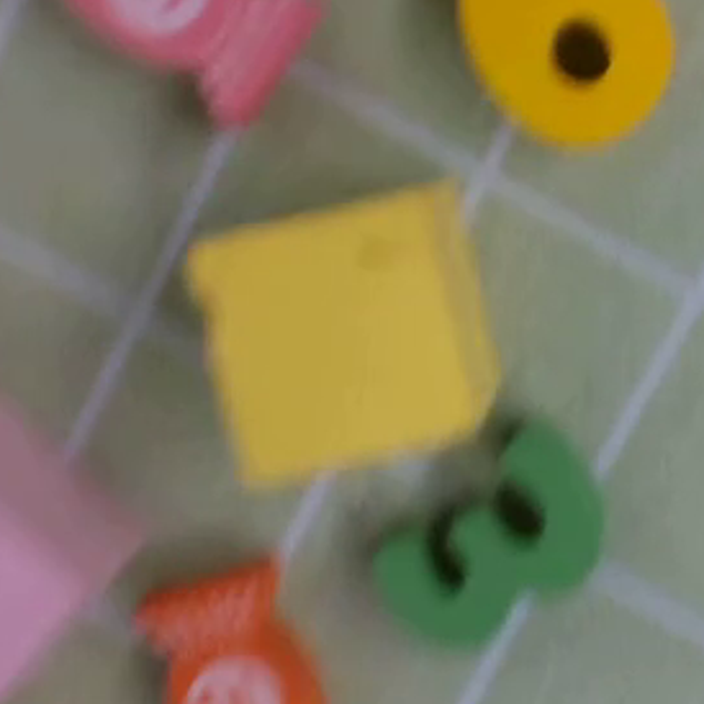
Prompt: A box must be placed so both the orange fish and the yellow cube @ 348,327 are to its right in the image. Which one should it sit just beside, the yellow cube @ 348,327 or the orange fish?
Response: the orange fish

Prompt: Where, left or right, would the orange fish be in a top-bottom flipped copy of the picture?
Response: left

